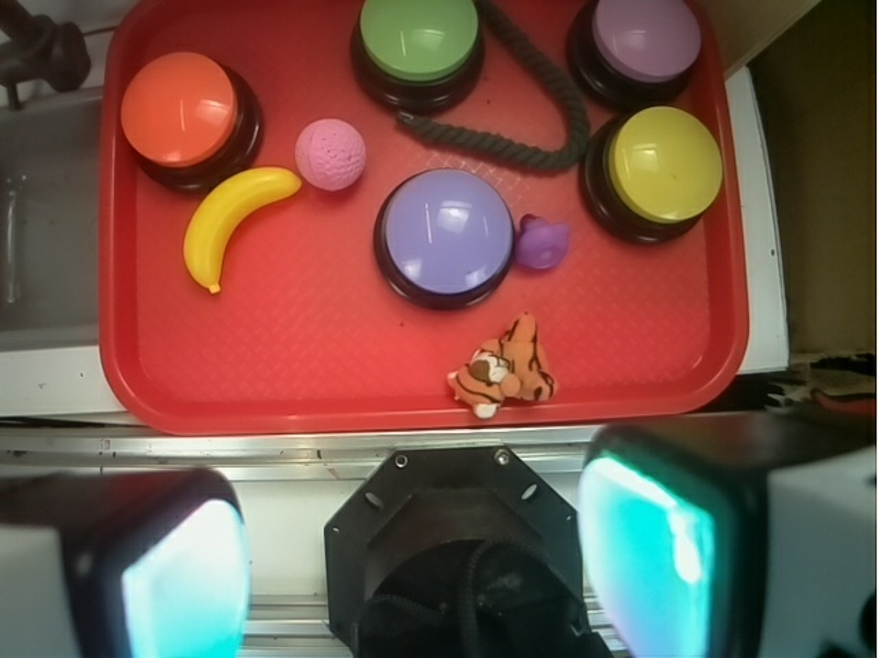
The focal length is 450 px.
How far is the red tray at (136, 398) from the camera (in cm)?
28.6
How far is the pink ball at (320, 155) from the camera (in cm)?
26.6
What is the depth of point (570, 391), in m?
0.282
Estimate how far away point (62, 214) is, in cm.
29.5
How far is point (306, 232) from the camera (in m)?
0.288
